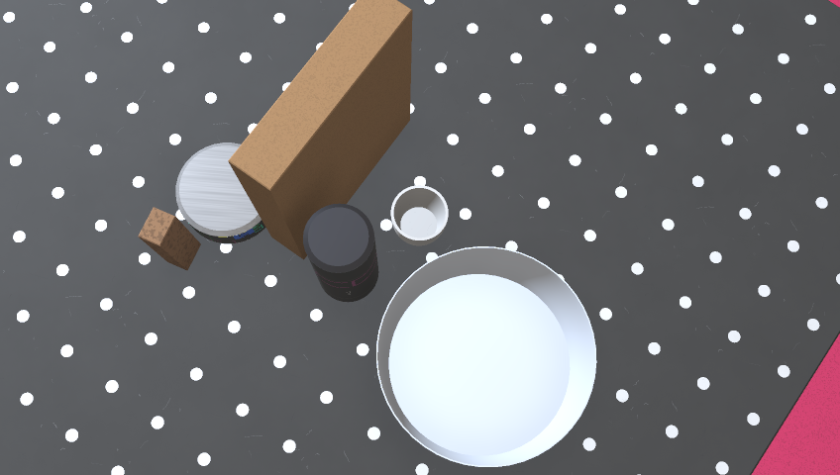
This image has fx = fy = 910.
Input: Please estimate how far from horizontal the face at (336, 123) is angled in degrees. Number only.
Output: 90
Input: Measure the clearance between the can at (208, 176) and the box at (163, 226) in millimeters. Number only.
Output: 6
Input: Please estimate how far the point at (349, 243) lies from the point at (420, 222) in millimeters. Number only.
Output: 151
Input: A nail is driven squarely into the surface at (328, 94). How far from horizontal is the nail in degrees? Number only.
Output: 90
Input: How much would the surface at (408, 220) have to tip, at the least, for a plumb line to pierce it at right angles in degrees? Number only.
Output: 1
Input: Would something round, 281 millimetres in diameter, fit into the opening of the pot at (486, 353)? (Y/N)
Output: N
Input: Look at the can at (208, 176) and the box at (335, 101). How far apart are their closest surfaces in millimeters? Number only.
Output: 8
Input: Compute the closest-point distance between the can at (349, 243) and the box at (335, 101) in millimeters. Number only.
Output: 13
